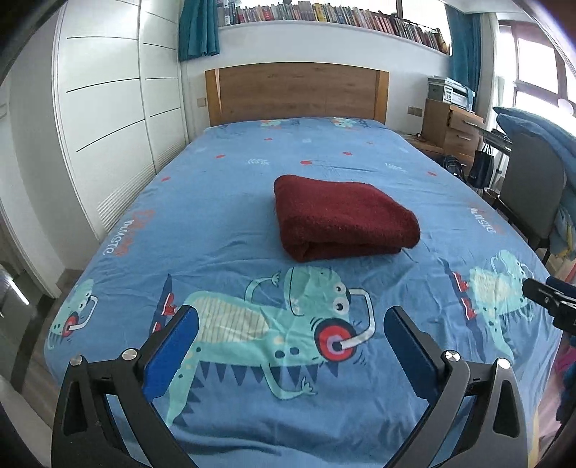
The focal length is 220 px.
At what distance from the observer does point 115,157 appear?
816 mm

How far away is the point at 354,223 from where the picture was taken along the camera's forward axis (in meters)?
0.368

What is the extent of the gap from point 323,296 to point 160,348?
0.276 metres

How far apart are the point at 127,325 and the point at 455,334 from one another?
51.9 cm

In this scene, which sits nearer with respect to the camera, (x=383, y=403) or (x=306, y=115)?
(x=383, y=403)

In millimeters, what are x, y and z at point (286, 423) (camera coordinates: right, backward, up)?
(-4, -179, -198)

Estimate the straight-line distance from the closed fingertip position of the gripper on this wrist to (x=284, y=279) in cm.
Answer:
22.1

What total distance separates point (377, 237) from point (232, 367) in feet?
0.996

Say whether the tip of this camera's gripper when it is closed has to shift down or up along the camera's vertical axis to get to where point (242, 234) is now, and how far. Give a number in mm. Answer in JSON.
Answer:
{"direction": "up", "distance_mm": 50}

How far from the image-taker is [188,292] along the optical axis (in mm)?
323

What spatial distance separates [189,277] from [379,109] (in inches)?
77.05

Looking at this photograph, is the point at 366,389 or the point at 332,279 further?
the point at 332,279

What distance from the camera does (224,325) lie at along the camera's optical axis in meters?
0.280

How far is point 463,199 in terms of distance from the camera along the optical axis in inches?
22.57

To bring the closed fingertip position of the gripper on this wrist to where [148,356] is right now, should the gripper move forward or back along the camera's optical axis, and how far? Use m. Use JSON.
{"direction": "back", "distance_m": 0.067}

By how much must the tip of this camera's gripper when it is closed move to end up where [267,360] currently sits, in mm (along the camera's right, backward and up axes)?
(-27, -113, -112)

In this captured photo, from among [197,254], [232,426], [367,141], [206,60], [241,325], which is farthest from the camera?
[206,60]

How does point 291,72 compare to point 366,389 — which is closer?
point 366,389

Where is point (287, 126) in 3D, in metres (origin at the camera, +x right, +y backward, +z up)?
(-0.012, -1.293, 0.740)

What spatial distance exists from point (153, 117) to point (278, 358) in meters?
1.587

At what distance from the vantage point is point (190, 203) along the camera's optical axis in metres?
0.544

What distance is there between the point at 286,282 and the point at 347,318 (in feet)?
0.368

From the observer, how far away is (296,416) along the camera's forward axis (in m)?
0.189

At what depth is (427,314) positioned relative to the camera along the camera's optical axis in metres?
0.282

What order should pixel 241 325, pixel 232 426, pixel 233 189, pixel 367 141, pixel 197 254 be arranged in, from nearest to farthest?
1. pixel 232 426
2. pixel 241 325
3. pixel 197 254
4. pixel 233 189
5. pixel 367 141

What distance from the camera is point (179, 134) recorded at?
5.133 feet

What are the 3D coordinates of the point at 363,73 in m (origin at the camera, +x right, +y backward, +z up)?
(0.619, -1.375, 1.404)
